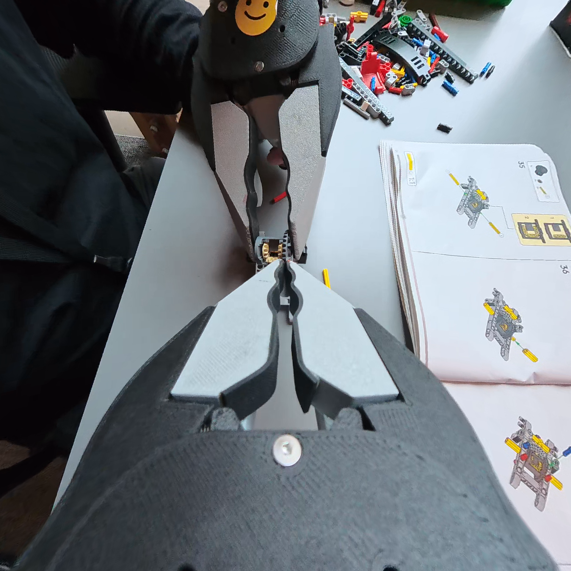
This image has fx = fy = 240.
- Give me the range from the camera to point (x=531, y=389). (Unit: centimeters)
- 21.0 cm
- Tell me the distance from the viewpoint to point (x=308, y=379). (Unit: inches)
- 2.8 in
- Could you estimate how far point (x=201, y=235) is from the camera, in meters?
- 0.249 m
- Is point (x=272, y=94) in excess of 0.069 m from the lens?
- yes
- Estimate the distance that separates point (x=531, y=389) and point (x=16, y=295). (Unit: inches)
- 17.1 in
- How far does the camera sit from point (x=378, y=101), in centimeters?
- 29.4 cm
